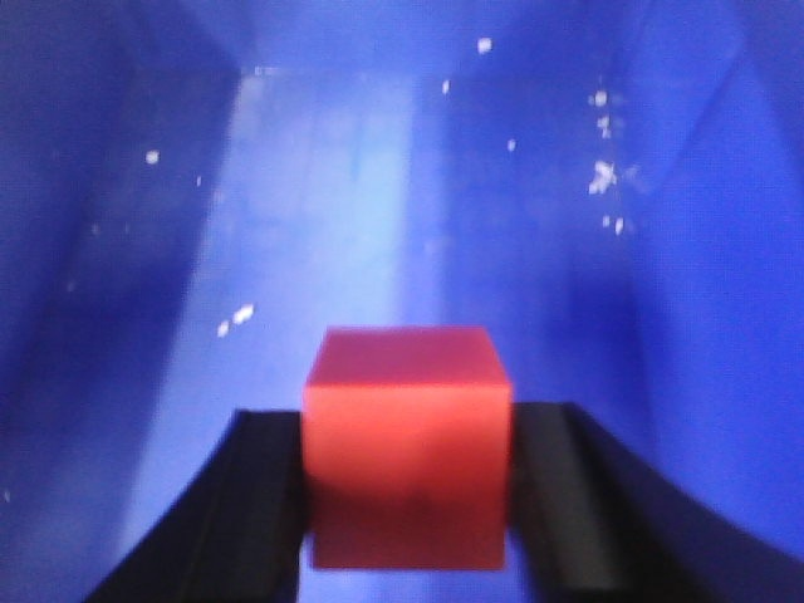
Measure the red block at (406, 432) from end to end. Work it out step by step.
Physical size ~ 4.6 cm
Endpoints: (406, 328), (406, 567)
Size in pixels = 567 - 328 = 239 px
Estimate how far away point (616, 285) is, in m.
0.33
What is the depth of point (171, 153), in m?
0.38
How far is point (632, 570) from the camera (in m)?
0.07
